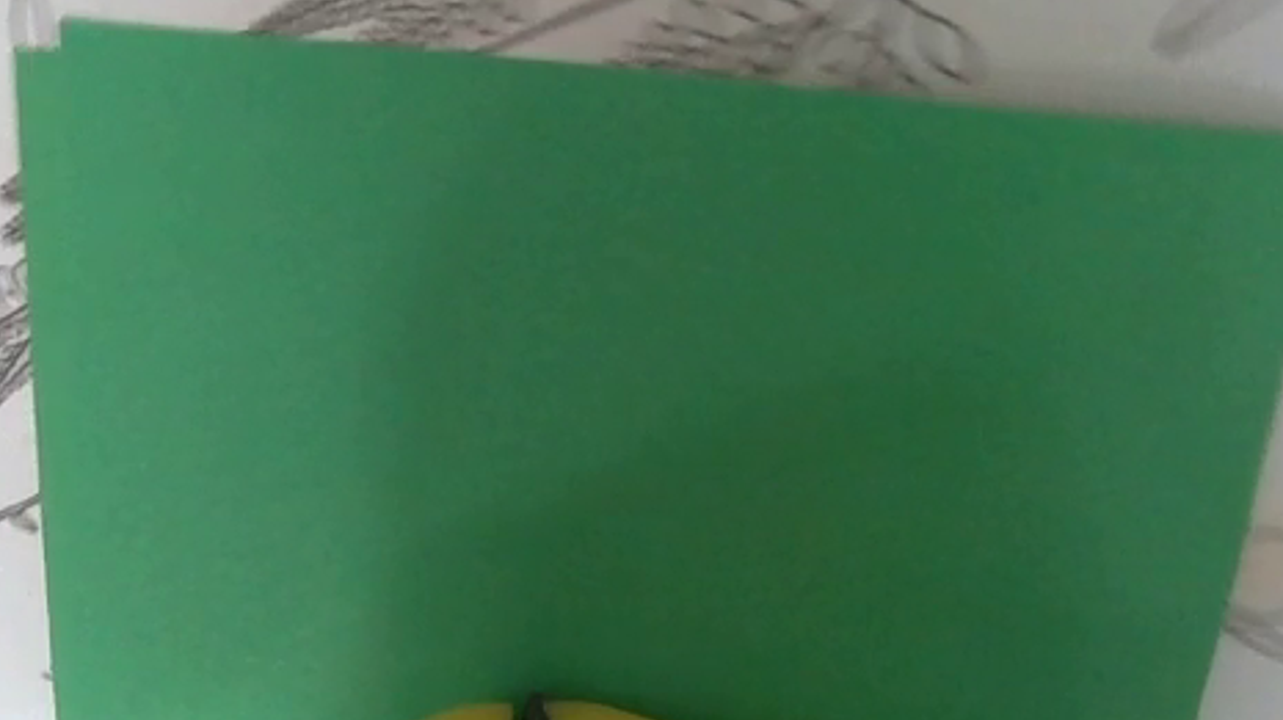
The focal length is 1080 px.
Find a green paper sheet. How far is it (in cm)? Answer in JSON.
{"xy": [818, 428], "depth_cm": 7.9}
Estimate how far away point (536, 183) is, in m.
0.079
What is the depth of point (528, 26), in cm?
7.8
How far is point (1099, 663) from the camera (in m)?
0.078
